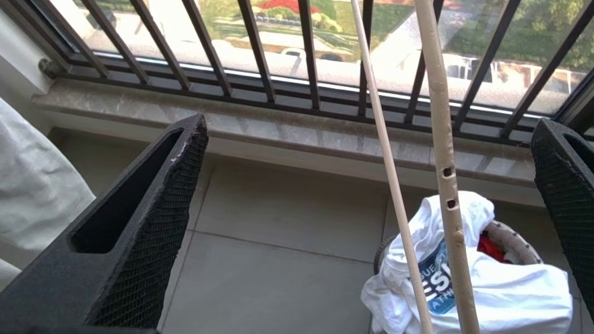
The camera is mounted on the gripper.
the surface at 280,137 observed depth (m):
1.30
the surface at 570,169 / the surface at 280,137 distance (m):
1.21
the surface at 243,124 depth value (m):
1.33
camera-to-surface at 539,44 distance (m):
0.85
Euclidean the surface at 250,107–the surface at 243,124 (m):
0.06
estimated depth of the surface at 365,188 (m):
1.47
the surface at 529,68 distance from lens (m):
0.93
